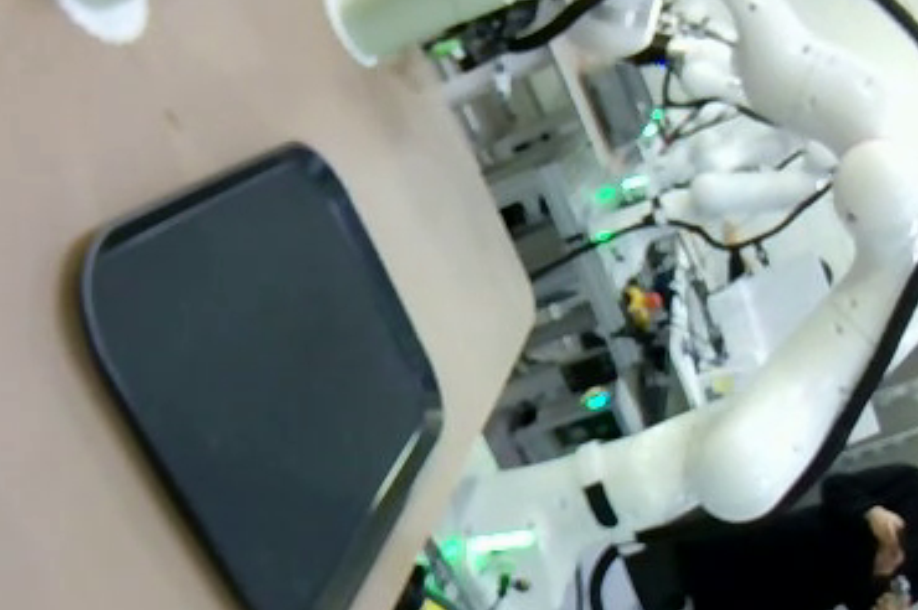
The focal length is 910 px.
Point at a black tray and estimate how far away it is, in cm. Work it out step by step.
Location: (261, 358)
Endpoints: (178, 196), (369, 566)
Apparent size = √((369 - 178)² + (566 - 196)²) = 416 px
Physical size ≈ 26.4 cm
Distance from the camera = focal length · physical size / apparent size = 910 · 26.4 / 416 = 57.8 cm
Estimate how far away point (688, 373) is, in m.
2.433
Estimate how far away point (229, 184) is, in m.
0.580
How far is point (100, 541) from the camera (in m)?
0.395
